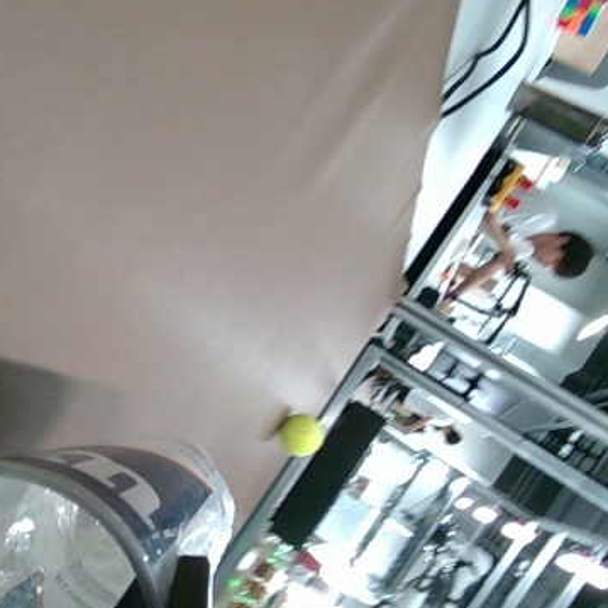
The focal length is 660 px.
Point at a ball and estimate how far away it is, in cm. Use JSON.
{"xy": [302, 434], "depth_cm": 102.6}
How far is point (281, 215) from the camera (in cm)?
44.4
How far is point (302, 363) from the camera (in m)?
0.88
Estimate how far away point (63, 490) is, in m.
0.14
